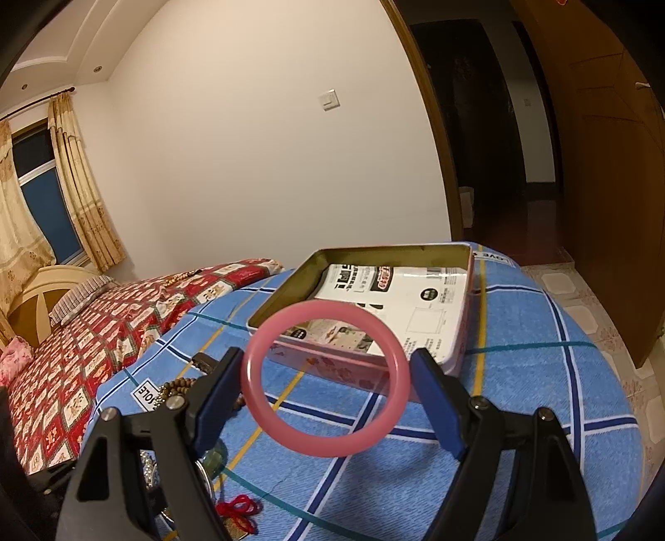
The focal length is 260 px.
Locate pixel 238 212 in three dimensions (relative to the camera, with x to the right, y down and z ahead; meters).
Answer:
(-0.571, -0.476, 1.566)

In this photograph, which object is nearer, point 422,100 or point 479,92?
point 422,100

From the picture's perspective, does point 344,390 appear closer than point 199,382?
No

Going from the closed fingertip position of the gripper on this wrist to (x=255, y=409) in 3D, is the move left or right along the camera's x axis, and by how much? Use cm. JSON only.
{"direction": "left", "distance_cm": 2.9}

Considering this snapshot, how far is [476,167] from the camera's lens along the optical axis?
6.835 feet

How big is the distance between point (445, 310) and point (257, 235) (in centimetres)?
154.7

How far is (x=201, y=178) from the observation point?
1508 mm

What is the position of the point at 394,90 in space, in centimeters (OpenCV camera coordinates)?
(31.8, -88.5, 88.0)

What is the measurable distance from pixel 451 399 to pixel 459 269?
0.21m

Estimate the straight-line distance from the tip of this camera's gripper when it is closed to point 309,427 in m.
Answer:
0.09

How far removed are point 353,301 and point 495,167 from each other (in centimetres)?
273.8

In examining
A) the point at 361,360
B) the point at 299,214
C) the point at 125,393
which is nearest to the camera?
the point at 361,360

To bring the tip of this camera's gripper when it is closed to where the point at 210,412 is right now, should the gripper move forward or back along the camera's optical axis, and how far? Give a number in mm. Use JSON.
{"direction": "back", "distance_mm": 60}

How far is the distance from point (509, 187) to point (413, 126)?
1.94 metres

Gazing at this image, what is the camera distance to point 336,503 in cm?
11.3

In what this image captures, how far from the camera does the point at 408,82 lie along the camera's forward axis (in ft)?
2.74

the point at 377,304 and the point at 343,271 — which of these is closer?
the point at 377,304

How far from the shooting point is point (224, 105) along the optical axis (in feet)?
3.82

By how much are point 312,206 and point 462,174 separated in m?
1.83

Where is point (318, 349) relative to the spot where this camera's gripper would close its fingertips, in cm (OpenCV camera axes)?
(-0.6, 1.3, 6.0)

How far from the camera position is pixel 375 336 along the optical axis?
12.4cm

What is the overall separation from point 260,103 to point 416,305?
1407mm

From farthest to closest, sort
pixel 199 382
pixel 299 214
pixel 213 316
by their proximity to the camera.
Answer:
pixel 299 214, pixel 213 316, pixel 199 382

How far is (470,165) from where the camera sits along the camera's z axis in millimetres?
2102

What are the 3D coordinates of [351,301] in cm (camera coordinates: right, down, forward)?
(3.0, 2.0, 29.2)

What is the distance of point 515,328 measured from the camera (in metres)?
0.17

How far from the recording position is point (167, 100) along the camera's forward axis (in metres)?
1.21
